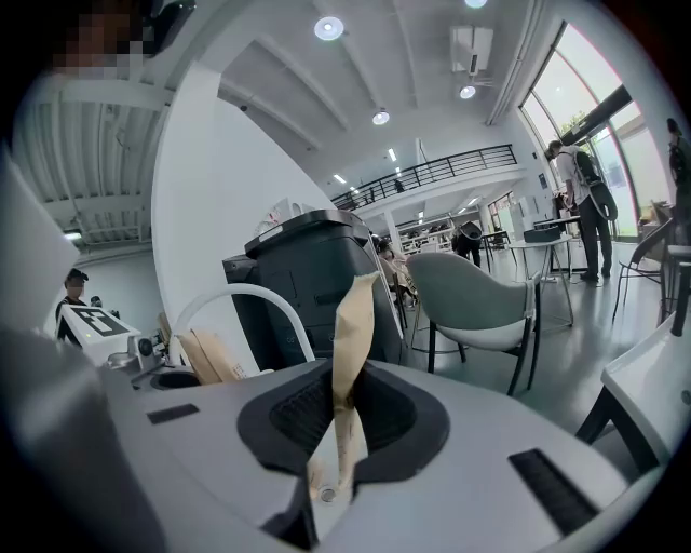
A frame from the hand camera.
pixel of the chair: [475, 298]
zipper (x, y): No zipper in view.
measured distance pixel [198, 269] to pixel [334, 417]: 666 millimeters.
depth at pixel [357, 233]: 644 millimeters.
